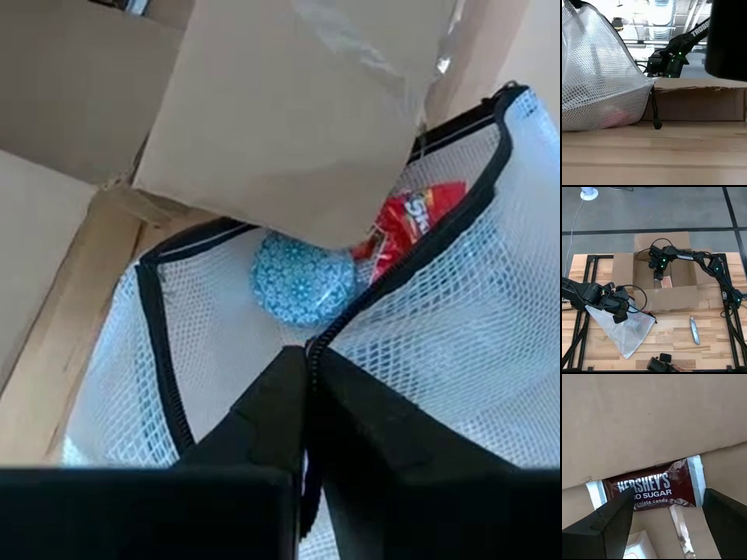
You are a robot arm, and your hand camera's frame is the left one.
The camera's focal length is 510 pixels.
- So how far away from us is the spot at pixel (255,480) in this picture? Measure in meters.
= 0.034
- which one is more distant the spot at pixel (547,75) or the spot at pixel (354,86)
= spot at pixel (547,75)
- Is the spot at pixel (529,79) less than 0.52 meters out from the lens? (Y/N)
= Y.
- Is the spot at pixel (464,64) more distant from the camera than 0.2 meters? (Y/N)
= Y.
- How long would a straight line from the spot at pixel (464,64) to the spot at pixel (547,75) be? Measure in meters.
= 0.053
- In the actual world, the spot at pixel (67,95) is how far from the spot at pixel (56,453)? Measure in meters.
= 0.256
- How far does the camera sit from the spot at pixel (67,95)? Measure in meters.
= 0.359
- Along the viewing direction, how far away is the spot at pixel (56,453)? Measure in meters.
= 0.347
